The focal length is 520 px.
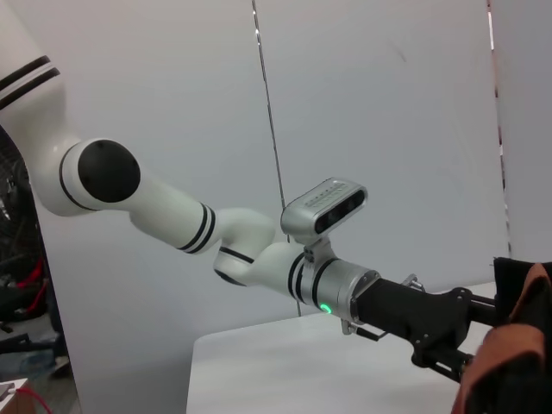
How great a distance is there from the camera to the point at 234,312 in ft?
2.99

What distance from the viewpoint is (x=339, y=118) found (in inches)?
35.12

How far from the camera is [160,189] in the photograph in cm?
57.3

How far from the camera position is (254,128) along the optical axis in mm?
874

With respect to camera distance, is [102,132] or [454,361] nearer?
[454,361]

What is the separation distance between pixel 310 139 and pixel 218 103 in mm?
166

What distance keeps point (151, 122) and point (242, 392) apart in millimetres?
446

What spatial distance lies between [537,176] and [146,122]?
2.142ft

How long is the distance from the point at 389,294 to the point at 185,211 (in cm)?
24.2

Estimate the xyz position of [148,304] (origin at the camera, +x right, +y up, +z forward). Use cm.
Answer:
(-22.6, -16.4, 89.1)

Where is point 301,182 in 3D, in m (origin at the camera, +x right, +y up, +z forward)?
(0.034, 0.045, 0.897)

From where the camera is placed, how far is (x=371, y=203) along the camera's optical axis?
92.0cm

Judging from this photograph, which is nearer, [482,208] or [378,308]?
[378,308]

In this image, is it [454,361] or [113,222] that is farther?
[113,222]

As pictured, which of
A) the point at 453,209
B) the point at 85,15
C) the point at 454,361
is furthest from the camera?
the point at 453,209

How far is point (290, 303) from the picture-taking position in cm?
92.2

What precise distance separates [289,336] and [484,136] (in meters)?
0.49

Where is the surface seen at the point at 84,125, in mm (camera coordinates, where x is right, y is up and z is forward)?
(-314, 132, 838)

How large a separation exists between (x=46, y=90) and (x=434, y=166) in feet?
2.16

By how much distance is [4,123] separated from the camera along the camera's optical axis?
1.590 ft

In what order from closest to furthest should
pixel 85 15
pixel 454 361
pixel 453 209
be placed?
pixel 454 361 → pixel 85 15 → pixel 453 209

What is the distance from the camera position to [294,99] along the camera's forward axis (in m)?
0.88

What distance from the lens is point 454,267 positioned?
3.143 feet
